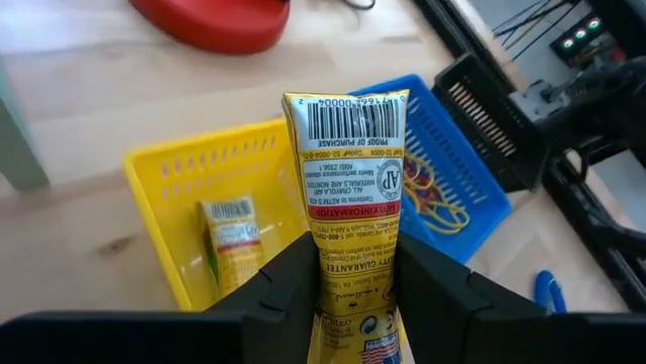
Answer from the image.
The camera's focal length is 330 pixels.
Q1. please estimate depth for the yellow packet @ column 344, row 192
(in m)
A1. 0.083

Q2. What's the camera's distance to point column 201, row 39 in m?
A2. 0.272

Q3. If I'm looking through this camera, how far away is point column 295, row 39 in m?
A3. 0.341

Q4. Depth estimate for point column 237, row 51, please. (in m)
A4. 0.291

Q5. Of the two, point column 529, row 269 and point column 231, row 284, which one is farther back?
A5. point column 529, row 269

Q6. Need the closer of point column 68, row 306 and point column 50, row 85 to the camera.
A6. point column 68, row 306

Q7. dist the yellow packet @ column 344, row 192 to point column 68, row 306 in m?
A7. 0.176

